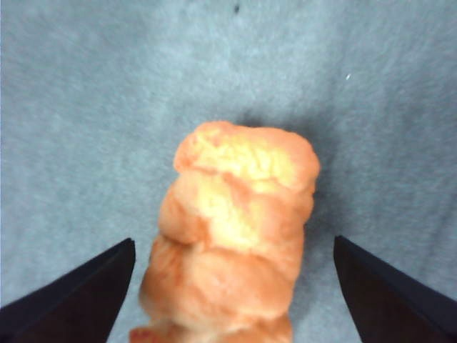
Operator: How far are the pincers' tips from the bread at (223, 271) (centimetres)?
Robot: Approximately 2 centimetres.
